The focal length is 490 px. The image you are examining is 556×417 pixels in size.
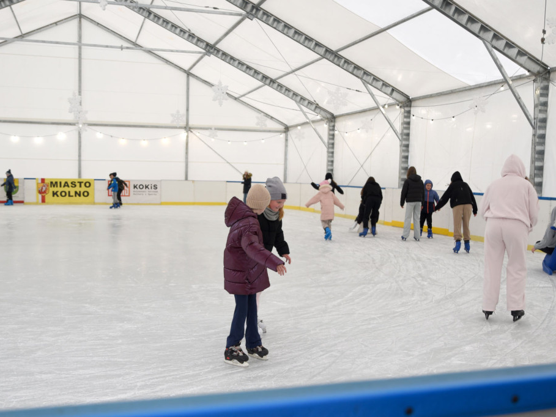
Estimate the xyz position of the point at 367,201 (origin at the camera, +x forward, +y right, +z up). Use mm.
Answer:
(10583, 1950, 154)

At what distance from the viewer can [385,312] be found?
4537 millimetres

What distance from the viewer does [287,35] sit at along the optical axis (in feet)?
46.6

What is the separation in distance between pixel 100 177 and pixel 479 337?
2148 cm

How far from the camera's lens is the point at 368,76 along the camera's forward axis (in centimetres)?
1476

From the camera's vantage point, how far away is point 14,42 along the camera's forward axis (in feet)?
70.2

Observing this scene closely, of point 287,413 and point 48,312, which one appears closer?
point 287,413

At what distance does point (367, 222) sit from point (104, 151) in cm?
1590

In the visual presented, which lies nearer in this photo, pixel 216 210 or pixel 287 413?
pixel 287 413

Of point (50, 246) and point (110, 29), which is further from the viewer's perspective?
point (110, 29)

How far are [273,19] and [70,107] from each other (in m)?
8.46

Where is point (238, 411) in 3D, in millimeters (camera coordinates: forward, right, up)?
(805, -64, -336)

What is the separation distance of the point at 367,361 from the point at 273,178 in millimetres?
1422

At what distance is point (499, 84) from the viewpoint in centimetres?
1149

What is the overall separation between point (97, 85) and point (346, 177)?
40.0 feet

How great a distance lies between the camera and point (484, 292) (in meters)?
4.28

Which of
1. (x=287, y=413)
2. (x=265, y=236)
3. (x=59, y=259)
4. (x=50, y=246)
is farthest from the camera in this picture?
(x=50, y=246)

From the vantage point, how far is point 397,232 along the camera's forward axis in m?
12.0

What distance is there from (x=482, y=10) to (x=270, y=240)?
8091 mm

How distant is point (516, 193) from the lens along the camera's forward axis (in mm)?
4135

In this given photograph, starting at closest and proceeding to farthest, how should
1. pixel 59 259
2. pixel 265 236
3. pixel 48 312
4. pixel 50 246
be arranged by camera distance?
pixel 265 236 < pixel 48 312 < pixel 59 259 < pixel 50 246

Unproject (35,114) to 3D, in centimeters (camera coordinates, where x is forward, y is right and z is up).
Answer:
(2184, -1077, 420)

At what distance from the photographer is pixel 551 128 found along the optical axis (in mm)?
10022
